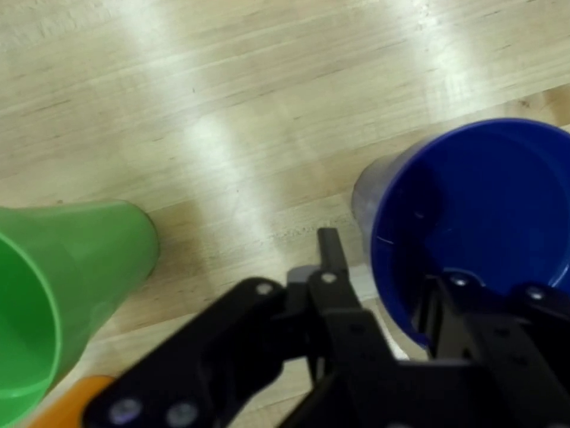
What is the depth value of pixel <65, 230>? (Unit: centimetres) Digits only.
20.0
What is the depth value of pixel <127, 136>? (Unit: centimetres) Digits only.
30.1
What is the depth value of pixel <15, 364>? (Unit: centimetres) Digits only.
21.0
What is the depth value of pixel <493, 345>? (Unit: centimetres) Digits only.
9.1
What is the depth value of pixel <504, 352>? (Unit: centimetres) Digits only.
8.9
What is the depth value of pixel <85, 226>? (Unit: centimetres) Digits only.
21.9
